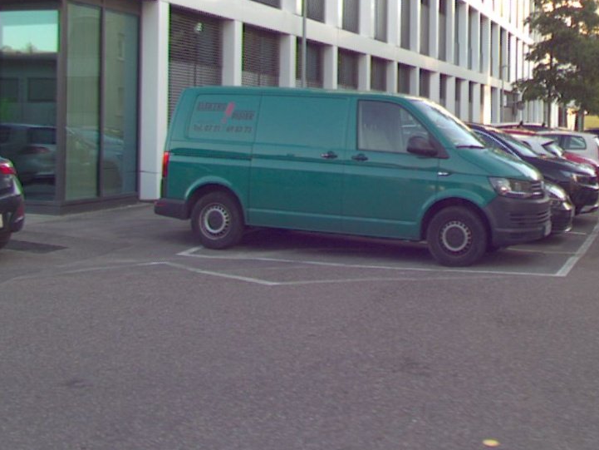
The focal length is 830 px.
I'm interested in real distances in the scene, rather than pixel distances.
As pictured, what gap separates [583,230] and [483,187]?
5.08 meters

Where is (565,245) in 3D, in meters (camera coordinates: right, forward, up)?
(3.66, 11.16, -0.30)

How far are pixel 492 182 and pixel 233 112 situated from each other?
3241 mm

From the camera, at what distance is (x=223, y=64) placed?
17011 mm

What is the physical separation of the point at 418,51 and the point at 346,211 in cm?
2082

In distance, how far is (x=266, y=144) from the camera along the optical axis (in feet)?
32.4

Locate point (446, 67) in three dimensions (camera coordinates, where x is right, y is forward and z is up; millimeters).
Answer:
(6030, 33072, 6188)

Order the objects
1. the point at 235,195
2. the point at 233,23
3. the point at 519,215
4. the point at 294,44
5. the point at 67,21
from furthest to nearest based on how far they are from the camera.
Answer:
1. the point at 294,44
2. the point at 233,23
3. the point at 67,21
4. the point at 235,195
5. the point at 519,215

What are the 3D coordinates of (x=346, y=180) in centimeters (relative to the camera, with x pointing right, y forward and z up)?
(55, 951, 50)

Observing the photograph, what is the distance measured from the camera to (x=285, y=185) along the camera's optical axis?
32.1 feet

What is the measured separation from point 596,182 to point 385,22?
557 inches

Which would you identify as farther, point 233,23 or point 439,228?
point 233,23

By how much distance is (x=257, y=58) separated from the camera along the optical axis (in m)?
18.8

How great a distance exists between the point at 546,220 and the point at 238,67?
372 inches

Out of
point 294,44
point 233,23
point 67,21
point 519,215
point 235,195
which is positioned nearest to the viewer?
point 519,215

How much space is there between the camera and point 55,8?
47.5ft

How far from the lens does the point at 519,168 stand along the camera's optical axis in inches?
354

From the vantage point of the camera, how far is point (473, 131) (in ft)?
34.2

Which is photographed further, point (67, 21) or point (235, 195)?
point (67, 21)

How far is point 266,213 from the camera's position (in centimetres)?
994

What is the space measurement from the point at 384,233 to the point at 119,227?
13.2 ft

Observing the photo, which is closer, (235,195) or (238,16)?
(235,195)

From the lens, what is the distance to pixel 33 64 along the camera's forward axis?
34931 mm
